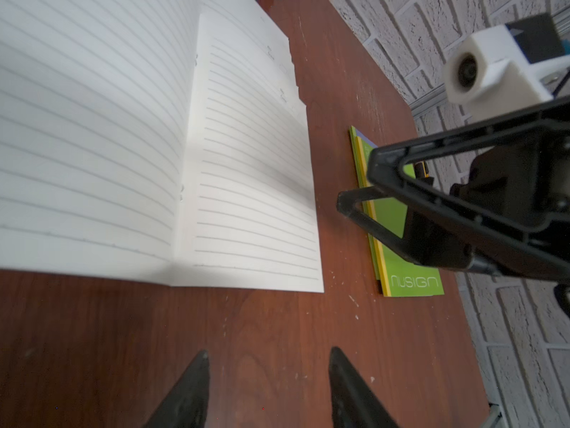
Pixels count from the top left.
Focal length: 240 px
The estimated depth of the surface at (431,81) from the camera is 72.2 centimetres.
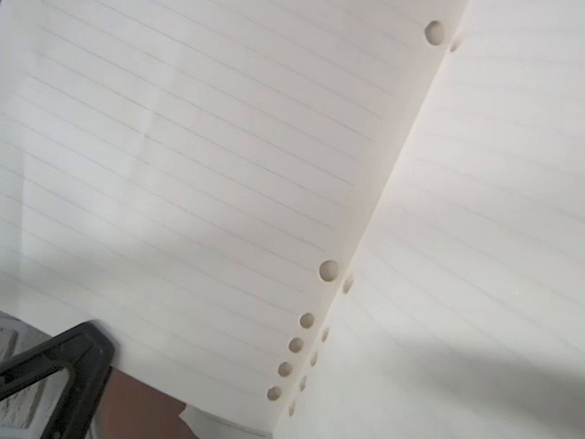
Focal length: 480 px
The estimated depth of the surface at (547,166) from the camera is 11.0 centimetres.
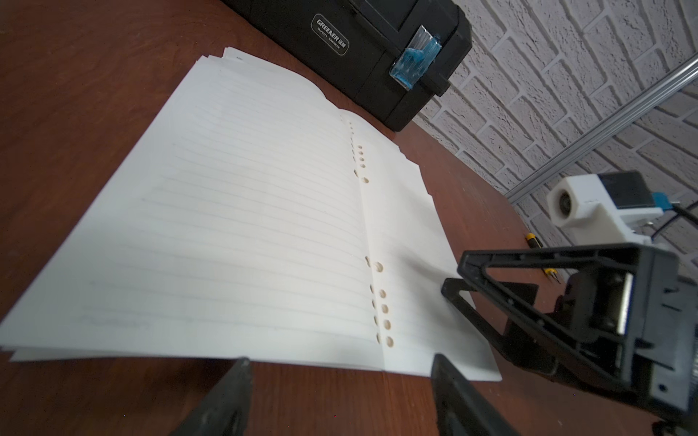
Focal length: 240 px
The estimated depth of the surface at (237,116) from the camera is 20.2 centimetres.
